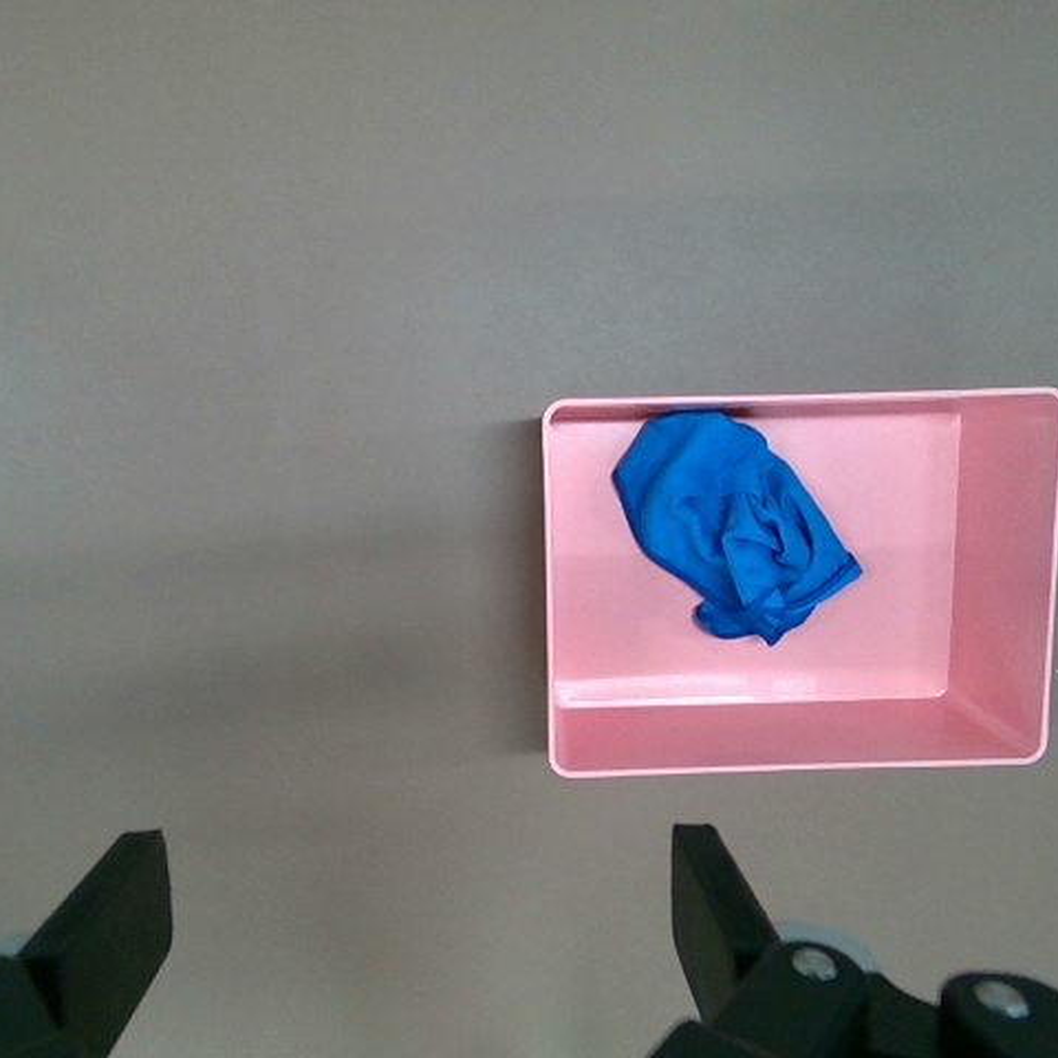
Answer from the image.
Q: what is distance of the pink bin at pixel (920, 671) to the camera
(Unit: meters) Round it. Digits only.
A: 0.64
Q: What would you say the width of the pink bin at pixel (920, 671) is in meters? Round it. Digits only.
A: 0.33
Q: What's the distance to the cloth at pixel (719, 508) from the camera position in meters? Round it. Digits only.
A: 0.59
